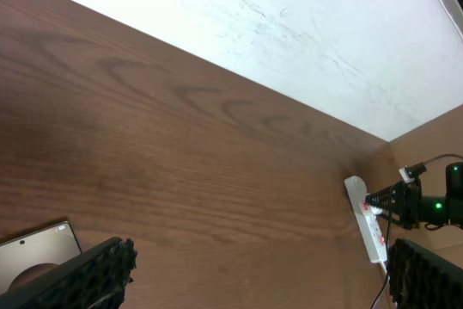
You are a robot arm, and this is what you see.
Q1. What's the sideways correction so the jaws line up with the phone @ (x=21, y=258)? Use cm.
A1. 20.8 centimetres to the left or so.

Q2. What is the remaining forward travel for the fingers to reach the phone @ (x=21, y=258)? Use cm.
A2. The phone @ (x=21, y=258): 10.5 centimetres.

